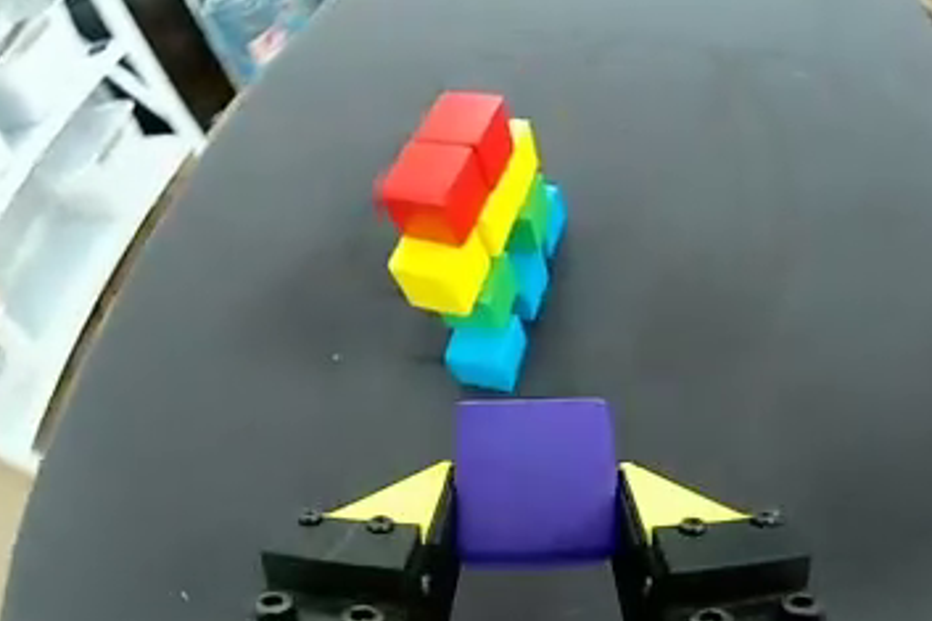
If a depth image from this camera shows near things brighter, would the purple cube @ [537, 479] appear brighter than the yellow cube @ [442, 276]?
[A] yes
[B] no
[A]
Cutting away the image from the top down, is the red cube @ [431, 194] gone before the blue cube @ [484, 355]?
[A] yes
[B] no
[A]
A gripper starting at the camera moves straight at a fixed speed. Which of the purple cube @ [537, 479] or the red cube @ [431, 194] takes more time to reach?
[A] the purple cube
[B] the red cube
[B]
